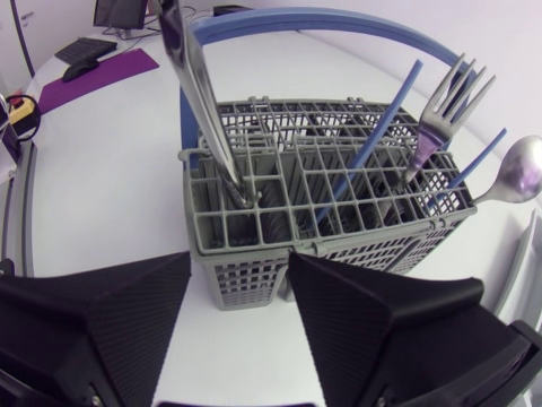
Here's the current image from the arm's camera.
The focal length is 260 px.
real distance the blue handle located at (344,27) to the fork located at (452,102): 7.3 cm.
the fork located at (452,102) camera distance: 11.0 cm.
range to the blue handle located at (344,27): 11.2 cm.
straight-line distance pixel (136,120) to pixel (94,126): 8.8 cm.
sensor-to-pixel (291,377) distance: 18.6 cm.
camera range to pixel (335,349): 7.2 cm.
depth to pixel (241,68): 54.1 cm.
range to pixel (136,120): 38.7 cm.
